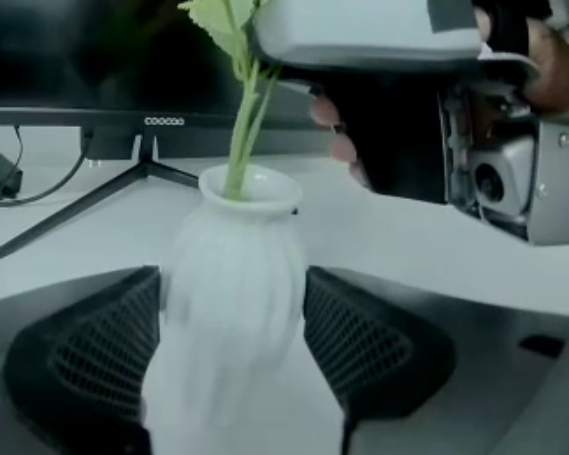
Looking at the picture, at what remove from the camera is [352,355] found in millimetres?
82

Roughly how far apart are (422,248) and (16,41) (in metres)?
0.49

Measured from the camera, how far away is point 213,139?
1.371ft

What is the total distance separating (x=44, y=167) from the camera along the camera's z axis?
282 mm

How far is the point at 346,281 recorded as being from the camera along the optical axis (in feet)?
0.30

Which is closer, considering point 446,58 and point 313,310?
point 446,58

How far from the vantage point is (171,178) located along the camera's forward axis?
0.32 m

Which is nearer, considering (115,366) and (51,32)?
(115,366)

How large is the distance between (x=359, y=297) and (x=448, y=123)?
0.10 meters

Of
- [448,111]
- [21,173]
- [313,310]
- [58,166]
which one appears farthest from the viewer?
[58,166]

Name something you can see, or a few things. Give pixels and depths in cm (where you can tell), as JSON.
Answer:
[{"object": "stem", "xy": [241, 130]}, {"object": "white ribbed vase", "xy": [229, 304], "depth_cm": 8.5}]

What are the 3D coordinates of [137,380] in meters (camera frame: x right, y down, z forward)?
(-0.047, 0.057, 0.084)

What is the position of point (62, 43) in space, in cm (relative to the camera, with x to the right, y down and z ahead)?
(-18.2, -14.2, 13.3)

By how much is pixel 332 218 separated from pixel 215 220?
29.8 centimetres

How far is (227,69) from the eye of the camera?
245mm

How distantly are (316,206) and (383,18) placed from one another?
0.33m

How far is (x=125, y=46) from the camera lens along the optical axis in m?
0.17

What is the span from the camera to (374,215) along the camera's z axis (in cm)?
40.3
